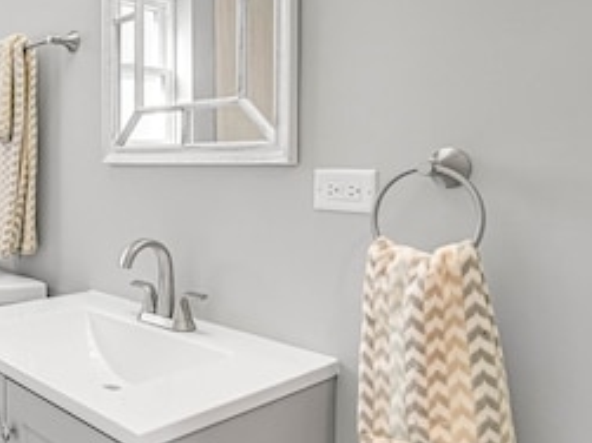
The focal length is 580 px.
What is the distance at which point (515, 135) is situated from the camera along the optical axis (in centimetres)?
104

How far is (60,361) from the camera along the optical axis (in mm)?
1107

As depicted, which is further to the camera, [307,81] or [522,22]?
[307,81]

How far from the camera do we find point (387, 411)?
1034mm

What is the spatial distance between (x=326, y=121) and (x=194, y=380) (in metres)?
0.56

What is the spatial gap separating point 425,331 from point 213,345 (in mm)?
487

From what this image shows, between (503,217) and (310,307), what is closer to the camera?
(503,217)

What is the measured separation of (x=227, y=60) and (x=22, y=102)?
83cm

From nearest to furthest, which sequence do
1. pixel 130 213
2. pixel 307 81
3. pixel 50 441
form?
pixel 50 441 < pixel 307 81 < pixel 130 213

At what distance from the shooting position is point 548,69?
1008 millimetres

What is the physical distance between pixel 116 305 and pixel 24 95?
30.3 inches

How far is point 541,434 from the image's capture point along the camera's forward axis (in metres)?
1.07

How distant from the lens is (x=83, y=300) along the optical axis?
1.57 meters

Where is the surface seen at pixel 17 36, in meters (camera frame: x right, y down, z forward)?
(-0.91, -0.61, 1.70)

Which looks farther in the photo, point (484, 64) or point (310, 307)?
point (310, 307)

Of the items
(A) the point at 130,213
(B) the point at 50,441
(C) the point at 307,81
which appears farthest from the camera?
(A) the point at 130,213

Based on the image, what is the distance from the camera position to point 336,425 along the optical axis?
4.11 ft

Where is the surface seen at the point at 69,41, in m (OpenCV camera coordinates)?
(-0.68, -0.55, 1.61)

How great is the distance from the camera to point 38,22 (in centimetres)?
173

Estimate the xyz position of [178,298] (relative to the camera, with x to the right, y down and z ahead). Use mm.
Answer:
(-303, 188, 1441)

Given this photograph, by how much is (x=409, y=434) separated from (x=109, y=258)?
0.95 m

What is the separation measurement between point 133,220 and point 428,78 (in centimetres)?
85

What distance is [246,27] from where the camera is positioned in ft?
4.17
